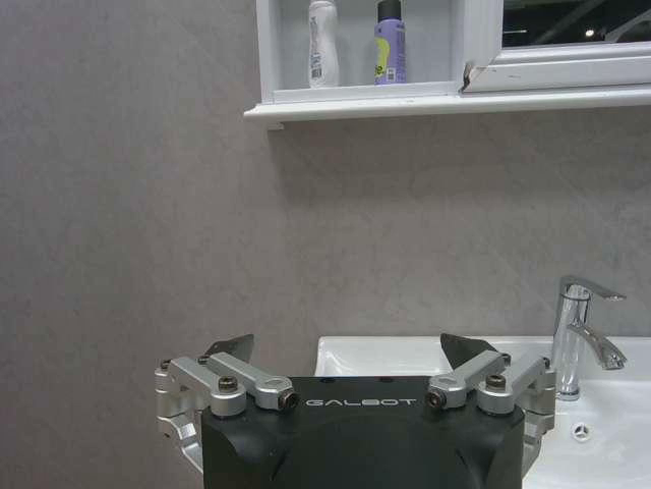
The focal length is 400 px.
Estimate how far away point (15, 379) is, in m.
0.818
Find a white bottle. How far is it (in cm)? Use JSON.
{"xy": [323, 61], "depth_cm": 56.2}
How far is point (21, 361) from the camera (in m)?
0.809
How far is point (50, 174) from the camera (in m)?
0.731
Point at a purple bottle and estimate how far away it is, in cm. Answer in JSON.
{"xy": [390, 30], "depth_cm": 56.7}
